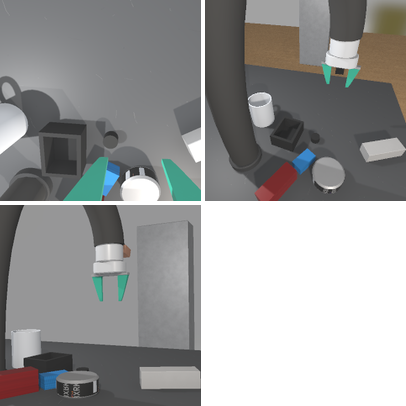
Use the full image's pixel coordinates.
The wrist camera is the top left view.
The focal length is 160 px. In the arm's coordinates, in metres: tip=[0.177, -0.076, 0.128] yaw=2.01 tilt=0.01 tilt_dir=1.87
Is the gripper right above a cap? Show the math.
Cap: at (110, 139)
Going straight down, the gripper lands at: (129, 101)
Offset right in the picture ≈ -0.034 m
Offset up in the picture ≈ -0.073 m
Picture right, in the arm's axes = (cos(yaw), sin(yaw)) = (cos(2.01), sin(2.01)) = (-0.425, 0.905)
Picture up, in the arm's axes = (-sin(yaw), cos(yaw)) = (-0.905, -0.425)
Move = offset right * picture right + offset up * picture up = -0.034 * (-0.425, 0.905) + (-0.073) * (-0.905, -0.425) = (0.081, 0.000) m
Goal = tip + move = (0.177, -0.076) + (0.081, 0.000) = (0.258, -0.076) m
Distance to move = sqrt(0.081^2 + 0.000^2) = 0.081 m
Lined up (within 0.02 m)? 0.081 >= 0.02, so no
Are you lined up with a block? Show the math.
Block: at (110, 177)
Going straight down, the gripper lands at: (129, 101)
Offset right in the picture ≈ -0.034 m
Offset up in the picture ≈ -0.155 m
Picture right, in the arm's axes = (cos(yaw), sin(yaw)) = (cos(2.01), sin(2.01)) = (-0.425, 0.905)
Picture up, in the arm's axes = (-sin(yaw), cos(yaw)) = (-0.905, -0.425)
Move = offset right * picture right + offset up * picture up = -0.034 * (-0.425, 0.905) + (-0.155) * (-0.905, -0.425) = (0.155, 0.035) m
Goal = tip + move = (0.177, -0.076) + (0.155, 0.035) = (0.332, -0.041) m
Distance to move = sqrt(0.155^2 + 0.035^2) = 0.159 m
Lined up (within 0.02 m)? 0.159 >= 0.02, so no
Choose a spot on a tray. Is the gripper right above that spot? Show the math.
Tray: at (63, 149)
Going straight down, the gripper lands at: (129, 101)
Offset right in the picture ≈ -0.138 m
Offset up in the picture ≈ -0.110 m
Picture right, in the arm's axes = (cos(yaw), sin(yaw)) = (cos(2.01), sin(2.01)) = (-0.425, 0.905)
Picture up, in the arm's axes = (-sin(yaw), cos(yaw)) = (-0.905, -0.425)
Move = offset right * picture right + offset up * picture up = -0.138 * (-0.425, 0.905) + (-0.110) * (-0.905, -0.425) = (0.158, -0.078) m
Goal = tip + move = (0.177, -0.076) + (0.158, -0.078) = (0.335, -0.154) m
Distance to move = sqrt(0.158^2 + (-0.078)^2) = 0.176 m
Lined up (within 0.02 m)? 0.176 >= 0.02, so no
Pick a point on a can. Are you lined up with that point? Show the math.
Can: at (139, 185)
Going straight down, the gripper lands at: (129, 101)
Offset right in the picture ≈ 0.025 m
Offset up in the picture ≈ -0.165 m
Picture right, in the arm's axes = (cos(yaw), sin(yaw)) = (cos(2.01), sin(2.01)) = (-0.425, 0.905)
Picture up, in the arm's axes = (-sin(yaw), cos(yaw)) = (-0.905, -0.425)
Move = offset right * picture right + offset up * picture up = 0.025 * (-0.425, 0.905) + (-0.165) * (-0.905, -0.425) = (0.139, 0.093) m
Goal = tip + move = (0.177, -0.076) + (0.139, 0.093) = (0.316, 0.017) m
Distance to move = sqrt(0.139^2 + 0.093^2) = 0.167 m
Lined up (within 0.02 m)? 0.167 >= 0.02, so no
